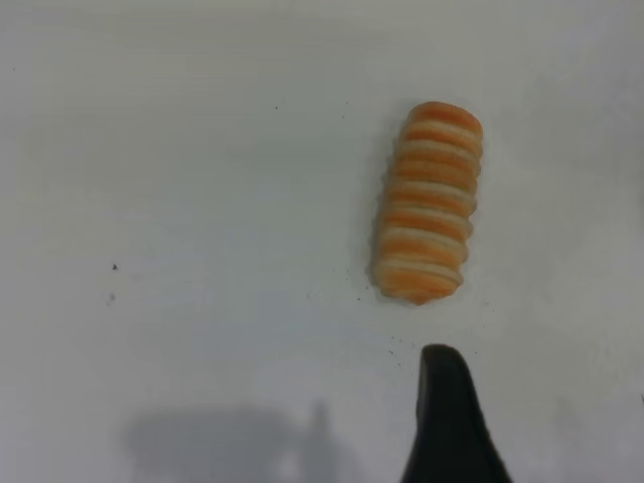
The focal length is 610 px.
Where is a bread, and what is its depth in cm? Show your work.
Pixel: (428, 201)
Opposite edges: (410, 302), (446, 104)
Size in the image = √((446 − 410)² + (302 − 104)²) = 201 px
Real size ≈ 14.7 cm
Distance from the camera = focal length × real size ÷ size in the image = 610 × 14.7 ÷ 201 = 44.6 cm
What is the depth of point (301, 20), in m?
0.49
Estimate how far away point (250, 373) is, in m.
0.41
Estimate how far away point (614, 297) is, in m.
0.46
